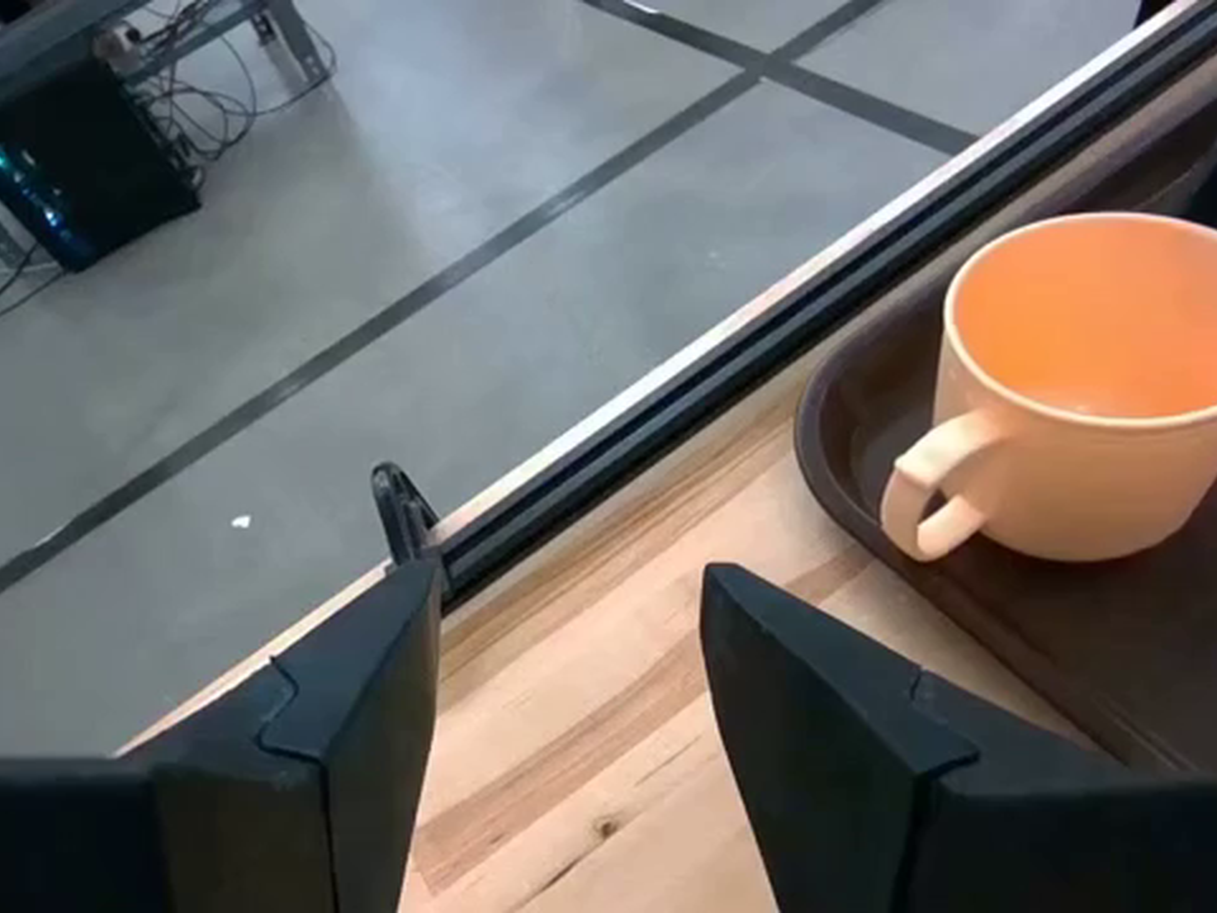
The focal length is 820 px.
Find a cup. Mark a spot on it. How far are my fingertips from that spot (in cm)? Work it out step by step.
Where the fingertips would meet: at (584, 607), depth ≈ 11.0 cm
Cup: at (1099, 381), depth ≈ 29.9 cm
Forward = object depth - fingertip depth = 29.9 - 11.0 = 18.9 cm
Right of the fingertips ≈ 20.7 cm
Down from the fingertips ≈ -4.9 cm
Distance = √(forward² + right² + down²) = √(18.9² + 20.7² + (-4.9)²) = 28.5 cm
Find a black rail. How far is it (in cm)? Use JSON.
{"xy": [708, 381], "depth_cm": 37.6}
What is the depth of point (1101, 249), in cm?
26.9
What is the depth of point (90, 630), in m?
1.655
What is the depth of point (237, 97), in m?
2.899
